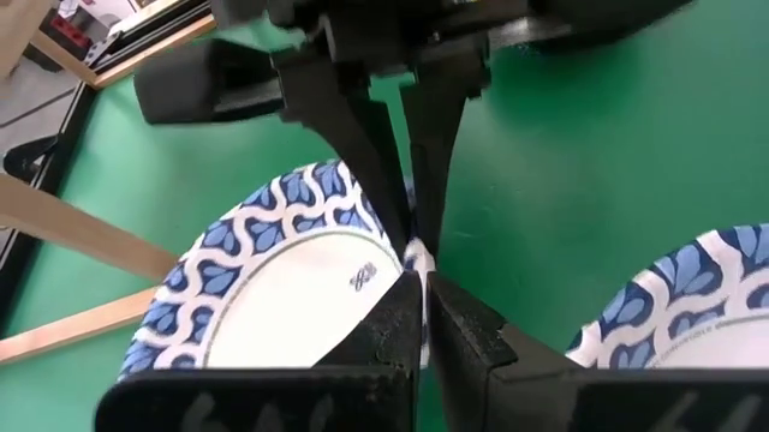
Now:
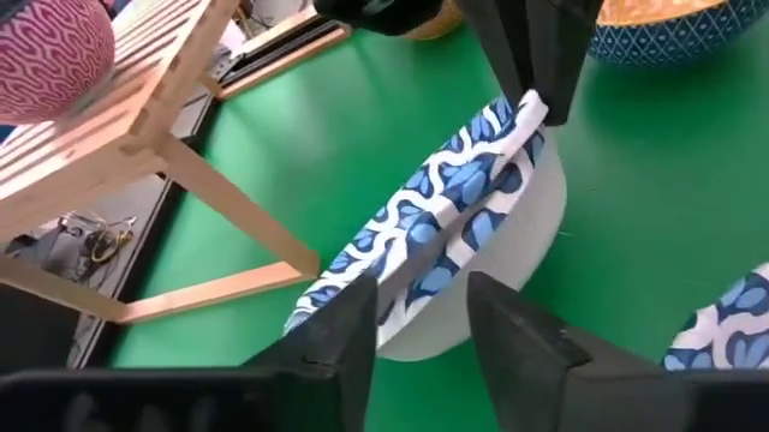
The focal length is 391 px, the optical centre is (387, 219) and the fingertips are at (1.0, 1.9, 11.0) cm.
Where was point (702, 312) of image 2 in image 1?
[586, 329]
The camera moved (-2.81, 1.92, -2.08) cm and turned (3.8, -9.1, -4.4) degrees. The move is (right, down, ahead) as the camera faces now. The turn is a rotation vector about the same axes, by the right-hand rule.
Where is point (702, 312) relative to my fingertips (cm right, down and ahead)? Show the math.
Same point in image 1: (586, 329)
Lens distortion: small
Without the rotation = (586, 329) rotated by (-3.8, 9.1, 4.4) degrees = (666, 390)
Parallax in y = 390 - 312 = 78 px
Pixels from centre = 390 - 219 = 171 px
Depth = (focal length × move down - pixels from centre × move ahead) / parallax = (391 × 1.92 - 171 × (-2.08)) / 78 = (750.72 - (-355.68)) / 78 = 1106.4 / 78 = 14.2 cm
Right of the camera ≈ 11.6 cm
Down from the camera ≈ 3.4 cm
From the fingertips = (right, down, depth) - fingertips = (11.6, 3.4, 14.2) - (1.0, 1.9, 11.0) = (10.6, 1.5, 3.2) cm
Between the fingers? no
